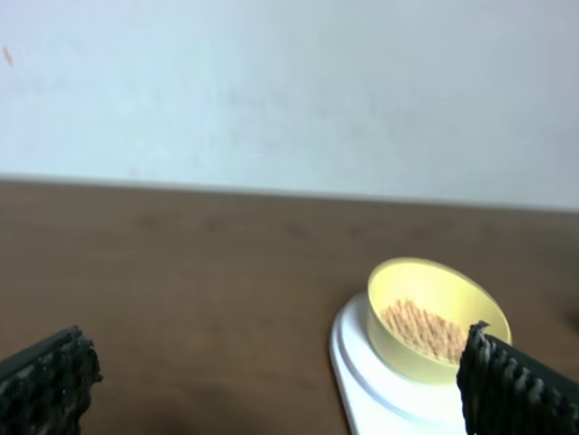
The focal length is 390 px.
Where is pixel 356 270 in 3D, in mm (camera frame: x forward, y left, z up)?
(495, -84, -66)

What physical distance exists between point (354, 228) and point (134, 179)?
0.334 metres

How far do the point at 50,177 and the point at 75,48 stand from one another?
0.612ft

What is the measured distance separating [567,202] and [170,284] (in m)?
0.754

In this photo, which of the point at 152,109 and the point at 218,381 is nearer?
the point at 218,381

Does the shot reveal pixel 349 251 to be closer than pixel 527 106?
Yes

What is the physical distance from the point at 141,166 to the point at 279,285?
11.21 inches

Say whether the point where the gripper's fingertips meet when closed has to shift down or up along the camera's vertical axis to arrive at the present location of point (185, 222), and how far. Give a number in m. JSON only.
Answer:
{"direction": "up", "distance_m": 0.027}

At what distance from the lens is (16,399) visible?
0.069m

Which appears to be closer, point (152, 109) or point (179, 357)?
point (179, 357)

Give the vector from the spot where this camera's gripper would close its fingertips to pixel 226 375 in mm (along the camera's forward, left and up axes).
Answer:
(240, 52, -101)

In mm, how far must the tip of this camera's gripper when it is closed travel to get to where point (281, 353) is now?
286

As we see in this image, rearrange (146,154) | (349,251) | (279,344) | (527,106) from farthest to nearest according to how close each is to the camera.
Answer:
(527,106)
(146,154)
(349,251)
(279,344)

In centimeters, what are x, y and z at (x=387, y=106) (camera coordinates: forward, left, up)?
(59.1, -14.7, 16.6)

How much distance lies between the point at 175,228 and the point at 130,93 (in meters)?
0.191

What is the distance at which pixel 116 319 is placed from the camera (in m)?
0.364

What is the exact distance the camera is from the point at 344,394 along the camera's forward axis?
31.9cm

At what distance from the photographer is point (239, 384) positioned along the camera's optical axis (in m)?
0.329

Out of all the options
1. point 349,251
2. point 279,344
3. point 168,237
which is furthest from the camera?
point 349,251

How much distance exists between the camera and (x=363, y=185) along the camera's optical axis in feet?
2.154

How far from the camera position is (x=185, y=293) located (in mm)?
409

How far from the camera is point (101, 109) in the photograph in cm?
51.8

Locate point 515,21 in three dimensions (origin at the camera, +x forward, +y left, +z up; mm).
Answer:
(558, -321, 278)

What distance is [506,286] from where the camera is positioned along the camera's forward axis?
51.9 centimetres

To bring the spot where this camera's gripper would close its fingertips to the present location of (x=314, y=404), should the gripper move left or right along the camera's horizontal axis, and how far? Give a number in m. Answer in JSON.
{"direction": "right", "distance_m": 0.023}

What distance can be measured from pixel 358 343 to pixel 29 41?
0.509 metres

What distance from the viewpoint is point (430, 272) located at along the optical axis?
1.235ft
